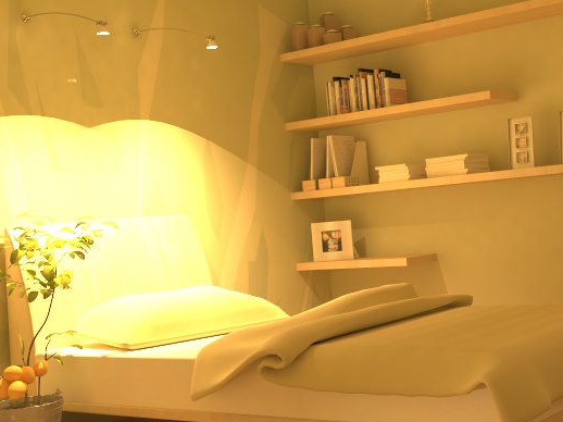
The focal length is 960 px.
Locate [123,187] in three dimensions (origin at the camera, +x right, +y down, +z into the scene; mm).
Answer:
(-739, -113, 4608)

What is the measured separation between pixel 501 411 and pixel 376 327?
3.13ft

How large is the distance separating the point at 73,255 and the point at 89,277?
467mm

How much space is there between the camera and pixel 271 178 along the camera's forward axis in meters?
5.41

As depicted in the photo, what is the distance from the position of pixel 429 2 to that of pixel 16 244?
245 centimetres

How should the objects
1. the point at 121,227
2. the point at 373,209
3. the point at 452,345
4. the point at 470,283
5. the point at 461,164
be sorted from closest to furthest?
the point at 452,345, the point at 121,227, the point at 461,164, the point at 470,283, the point at 373,209

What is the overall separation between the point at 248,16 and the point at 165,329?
217 cm

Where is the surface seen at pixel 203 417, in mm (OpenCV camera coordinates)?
(-257, 687, 3340)

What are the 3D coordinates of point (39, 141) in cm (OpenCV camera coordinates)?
(-105, -30, 427)

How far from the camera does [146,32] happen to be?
477cm

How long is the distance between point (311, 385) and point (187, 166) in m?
2.20

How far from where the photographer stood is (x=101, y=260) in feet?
14.2

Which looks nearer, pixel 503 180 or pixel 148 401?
pixel 148 401

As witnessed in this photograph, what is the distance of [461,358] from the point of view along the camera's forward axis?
265 centimetres

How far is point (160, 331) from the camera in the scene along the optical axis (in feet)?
12.5

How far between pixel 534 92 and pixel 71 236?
2.37m

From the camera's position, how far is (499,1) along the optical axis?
16.2ft

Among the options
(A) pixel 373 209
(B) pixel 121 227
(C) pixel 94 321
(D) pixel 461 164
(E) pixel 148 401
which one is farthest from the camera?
(A) pixel 373 209

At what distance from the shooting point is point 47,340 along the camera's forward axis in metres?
4.01

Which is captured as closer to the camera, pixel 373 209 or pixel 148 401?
pixel 148 401

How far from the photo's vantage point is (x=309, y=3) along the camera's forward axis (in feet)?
18.9

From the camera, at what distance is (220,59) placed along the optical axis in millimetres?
5156

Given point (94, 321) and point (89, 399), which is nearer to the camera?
point (89, 399)
